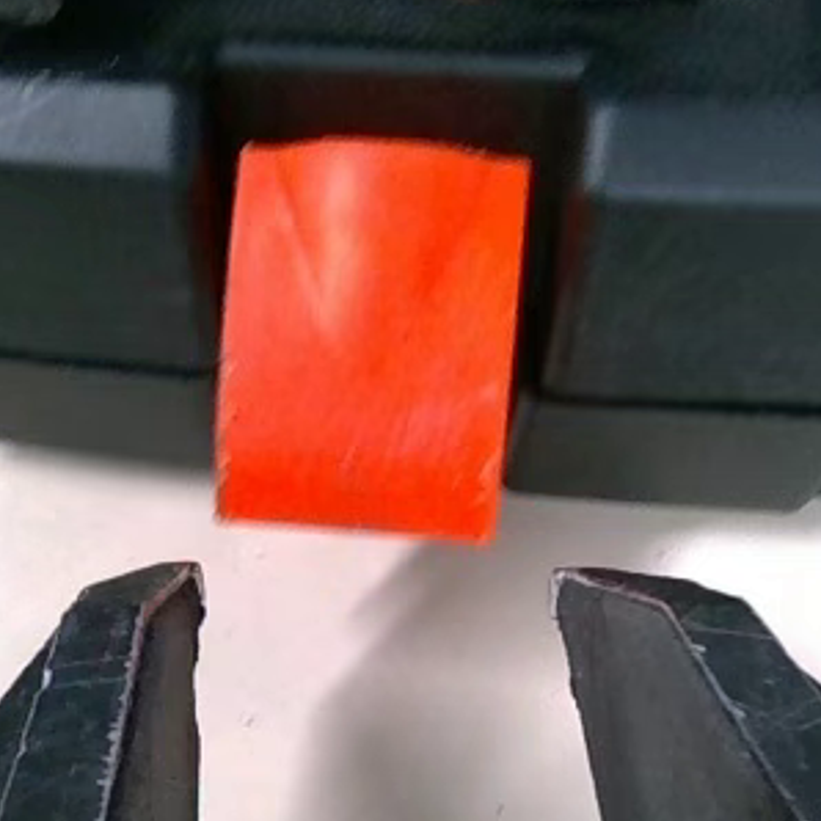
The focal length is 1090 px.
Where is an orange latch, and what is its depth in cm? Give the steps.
Location: (373, 329)
Edge pixels: (354, 531), (385, 138)
Size in the image = sqrt((385 - 354)^2 + (531 - 138)^2) = 394 px
Physical size ≈ 3.7 cm
Distance = focal length * physical size / size in the image = 1090 * 3.7 / 394 = 10.2 cm
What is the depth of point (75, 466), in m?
0.158
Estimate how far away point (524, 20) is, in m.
0.098
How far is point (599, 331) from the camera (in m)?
0.108
